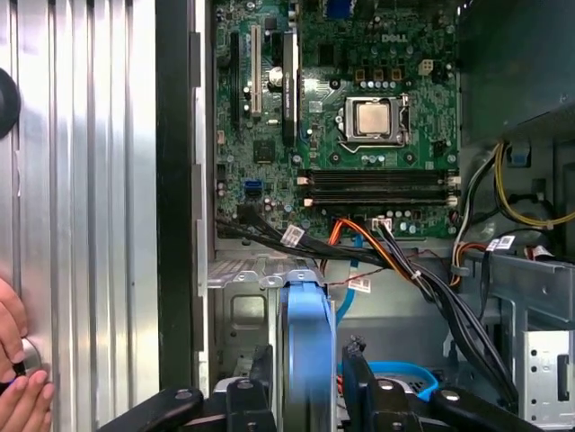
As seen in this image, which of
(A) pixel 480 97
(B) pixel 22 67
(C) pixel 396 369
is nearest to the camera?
(C) pixel 396 369

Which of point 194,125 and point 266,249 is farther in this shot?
point 266,249

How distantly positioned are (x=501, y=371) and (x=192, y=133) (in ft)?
0.871

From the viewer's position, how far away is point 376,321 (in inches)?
14.83

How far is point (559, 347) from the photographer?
0.214 meters

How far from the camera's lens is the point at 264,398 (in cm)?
10.2

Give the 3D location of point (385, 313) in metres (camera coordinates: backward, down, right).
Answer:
(-0.377, 0.098, 0.106)

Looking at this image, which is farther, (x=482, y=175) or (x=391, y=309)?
(x=391, y=309)

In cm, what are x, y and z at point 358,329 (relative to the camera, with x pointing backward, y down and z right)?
(-37.6, 11.5, 7.6)

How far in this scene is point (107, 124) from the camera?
1.221 feet

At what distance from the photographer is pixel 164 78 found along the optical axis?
0.197m

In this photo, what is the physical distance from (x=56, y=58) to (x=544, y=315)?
0.498 metres

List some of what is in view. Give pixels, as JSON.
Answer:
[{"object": "disk", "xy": [305, 342]}]

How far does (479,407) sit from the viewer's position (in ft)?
0.326

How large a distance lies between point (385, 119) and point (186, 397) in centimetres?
31.9

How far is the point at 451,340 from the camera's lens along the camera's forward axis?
0.317 metres

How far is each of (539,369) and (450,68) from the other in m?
0.279

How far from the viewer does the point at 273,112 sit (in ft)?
1.160
